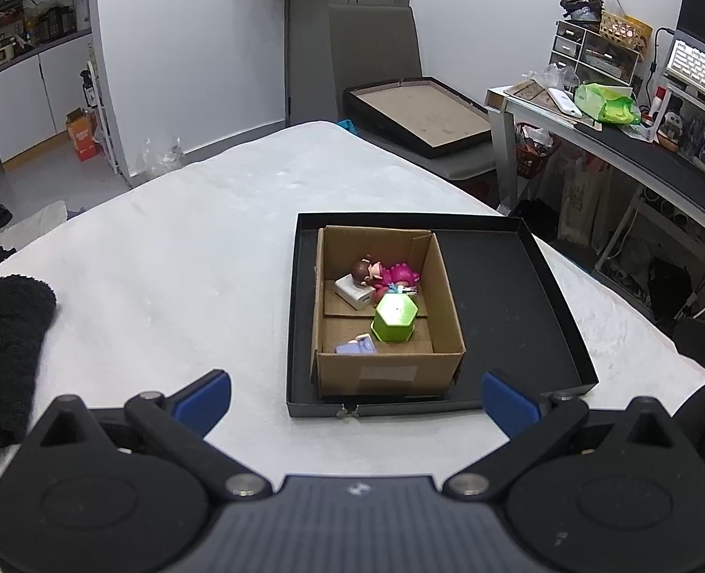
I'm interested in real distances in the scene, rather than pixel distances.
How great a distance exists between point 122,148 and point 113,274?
1172 mm

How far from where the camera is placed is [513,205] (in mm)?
987

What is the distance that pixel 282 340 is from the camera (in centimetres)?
48.0

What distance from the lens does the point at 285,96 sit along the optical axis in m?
1.806

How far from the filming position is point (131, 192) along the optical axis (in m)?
0.716

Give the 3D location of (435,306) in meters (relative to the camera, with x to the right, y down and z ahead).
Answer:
(0.103, 0.025, 0.467)

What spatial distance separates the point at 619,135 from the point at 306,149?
677 millimetres

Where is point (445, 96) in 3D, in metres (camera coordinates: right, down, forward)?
(0.306, -0.627, 1.130)

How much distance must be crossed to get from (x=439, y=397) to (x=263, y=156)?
0.654 m

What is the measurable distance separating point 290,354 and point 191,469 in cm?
39.4

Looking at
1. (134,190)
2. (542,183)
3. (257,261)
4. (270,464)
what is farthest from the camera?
(542,183)

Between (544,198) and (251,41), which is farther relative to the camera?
(251,41)

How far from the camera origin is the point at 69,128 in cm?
158.0

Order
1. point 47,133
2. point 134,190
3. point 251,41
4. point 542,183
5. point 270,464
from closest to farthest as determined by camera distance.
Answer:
point 270,464 < point 134,190 < point 542,183 < point 251,41 < point 47,133

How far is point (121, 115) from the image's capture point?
127.9 centimetres

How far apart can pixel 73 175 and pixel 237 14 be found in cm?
122.8

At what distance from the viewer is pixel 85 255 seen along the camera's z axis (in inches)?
22.70

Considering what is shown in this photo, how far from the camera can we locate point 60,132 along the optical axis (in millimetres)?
1879

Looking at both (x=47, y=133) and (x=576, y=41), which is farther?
(x=47, y=133)

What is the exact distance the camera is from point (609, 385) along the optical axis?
0.442 metres

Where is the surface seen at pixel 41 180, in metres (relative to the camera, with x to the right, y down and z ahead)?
(-1.818, -0.608, 1.613)

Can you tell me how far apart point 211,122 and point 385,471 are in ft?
5.628

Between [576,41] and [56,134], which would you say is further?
[56,134]
